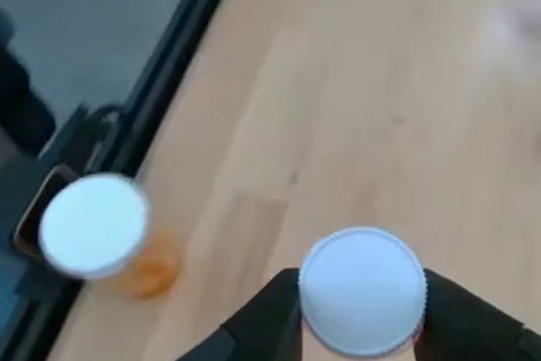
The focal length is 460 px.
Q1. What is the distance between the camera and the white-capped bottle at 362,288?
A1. Roughly 9.2 cm

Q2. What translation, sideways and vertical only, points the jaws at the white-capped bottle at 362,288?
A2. Right 0.0 cm, up 0.9 cm

